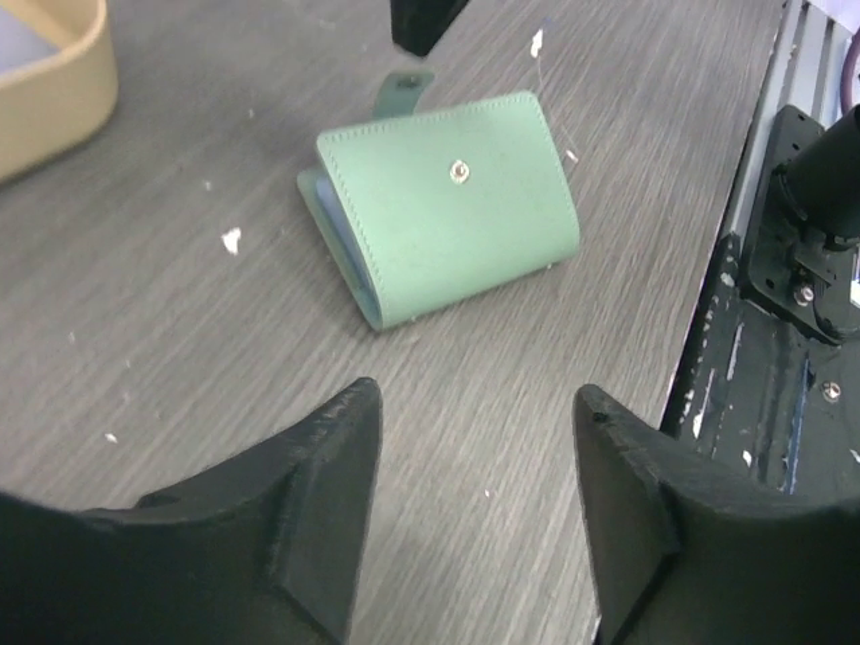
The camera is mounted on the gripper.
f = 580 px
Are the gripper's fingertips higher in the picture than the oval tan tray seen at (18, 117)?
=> no
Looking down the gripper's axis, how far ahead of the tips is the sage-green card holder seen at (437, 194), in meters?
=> roughly 0.100 meters
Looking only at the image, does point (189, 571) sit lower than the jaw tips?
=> yes
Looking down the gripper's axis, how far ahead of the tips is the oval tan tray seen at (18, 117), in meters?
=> roughly 0.085 meters
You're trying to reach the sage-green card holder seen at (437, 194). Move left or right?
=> left
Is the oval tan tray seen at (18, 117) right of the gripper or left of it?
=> left
